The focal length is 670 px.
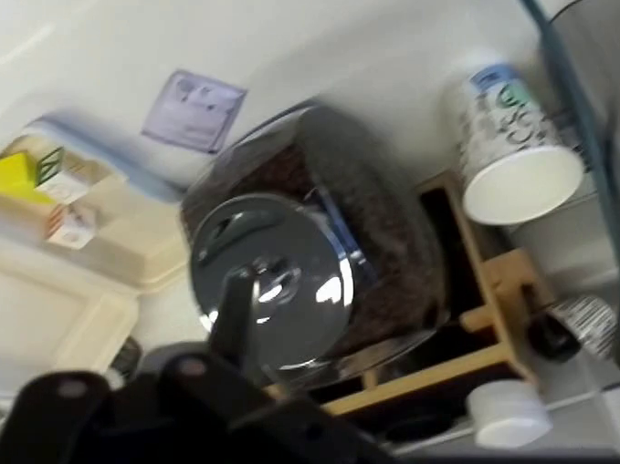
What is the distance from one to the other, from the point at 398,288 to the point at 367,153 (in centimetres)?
11.0

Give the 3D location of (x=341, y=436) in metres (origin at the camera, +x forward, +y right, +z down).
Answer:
(0.091, 0.004, 0.028)

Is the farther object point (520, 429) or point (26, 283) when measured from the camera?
point (26, 283)

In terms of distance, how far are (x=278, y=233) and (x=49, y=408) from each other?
1.294ft

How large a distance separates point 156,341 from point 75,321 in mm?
154

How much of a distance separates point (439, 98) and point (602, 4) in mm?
138

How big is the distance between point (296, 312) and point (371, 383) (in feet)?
0.36

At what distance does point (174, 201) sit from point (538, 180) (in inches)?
11.93

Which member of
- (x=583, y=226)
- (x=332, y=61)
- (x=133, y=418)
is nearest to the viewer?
(x=133, y=418)

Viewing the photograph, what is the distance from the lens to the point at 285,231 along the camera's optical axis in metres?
0.49

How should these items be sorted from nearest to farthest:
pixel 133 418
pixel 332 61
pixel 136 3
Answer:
1. pixel 133 418
2. pixel 136 3
3. pixel 332 61

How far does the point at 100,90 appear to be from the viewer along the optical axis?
50.6 cm

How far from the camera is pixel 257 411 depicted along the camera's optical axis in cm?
9.7

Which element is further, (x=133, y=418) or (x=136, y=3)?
(x=136, y=3)

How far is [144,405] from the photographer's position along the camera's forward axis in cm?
11.3

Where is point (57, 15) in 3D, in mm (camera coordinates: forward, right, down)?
(448, -168, -145)

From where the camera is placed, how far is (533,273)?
0.61m

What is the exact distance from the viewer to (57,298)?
69.4 centimetres

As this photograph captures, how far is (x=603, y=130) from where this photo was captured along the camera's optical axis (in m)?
0.45

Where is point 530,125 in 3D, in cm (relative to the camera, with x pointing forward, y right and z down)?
(49.1, 16.2, -7.8)

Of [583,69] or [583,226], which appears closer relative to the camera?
[583,69]

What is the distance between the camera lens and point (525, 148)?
0.48 meters

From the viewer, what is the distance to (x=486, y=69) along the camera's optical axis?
0.53 meters
